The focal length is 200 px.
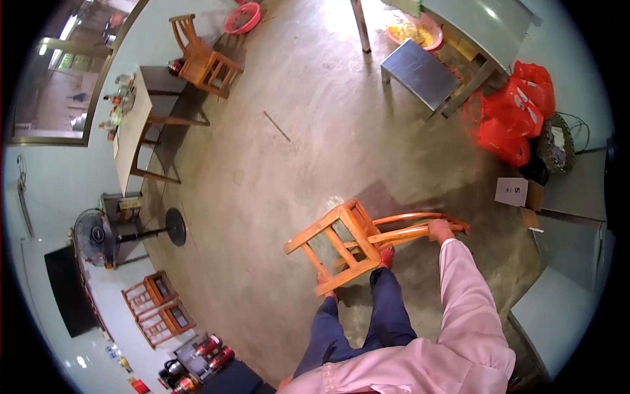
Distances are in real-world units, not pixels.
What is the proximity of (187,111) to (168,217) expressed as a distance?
3.579 ft

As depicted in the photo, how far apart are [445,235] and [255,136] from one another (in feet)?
3.937

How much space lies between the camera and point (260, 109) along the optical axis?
1286 mm

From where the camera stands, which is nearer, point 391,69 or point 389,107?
point 391,69

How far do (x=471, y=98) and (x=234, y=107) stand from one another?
162.7 cm

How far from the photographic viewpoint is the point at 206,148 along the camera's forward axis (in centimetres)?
143.9

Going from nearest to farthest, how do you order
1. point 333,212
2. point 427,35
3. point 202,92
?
1. point 333,212
2. point 427,35
3. point 202,92

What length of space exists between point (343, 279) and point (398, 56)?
1.076 m

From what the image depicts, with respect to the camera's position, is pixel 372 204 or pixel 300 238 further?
pixel 372 204

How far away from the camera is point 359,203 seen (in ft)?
3.432

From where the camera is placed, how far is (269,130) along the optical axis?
125.6 cm

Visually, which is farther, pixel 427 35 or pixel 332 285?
pixel 427 35

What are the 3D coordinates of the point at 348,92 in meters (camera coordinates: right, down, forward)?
(0.206, -0.547, 1.092)

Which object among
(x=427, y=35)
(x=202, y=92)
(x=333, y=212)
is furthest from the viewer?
(x=202, y=92)

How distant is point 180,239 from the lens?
161.6cm

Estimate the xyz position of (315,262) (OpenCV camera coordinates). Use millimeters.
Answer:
(7, 320, 794)

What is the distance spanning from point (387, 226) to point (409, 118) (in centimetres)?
59.8

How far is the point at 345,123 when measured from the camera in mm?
1111

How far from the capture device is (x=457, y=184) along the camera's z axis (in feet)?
2.856

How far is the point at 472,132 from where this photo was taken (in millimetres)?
846

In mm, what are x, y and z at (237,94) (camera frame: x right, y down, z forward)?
(-578, -694, 1353)

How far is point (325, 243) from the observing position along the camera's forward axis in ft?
3.941

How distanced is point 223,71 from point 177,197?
1242mm
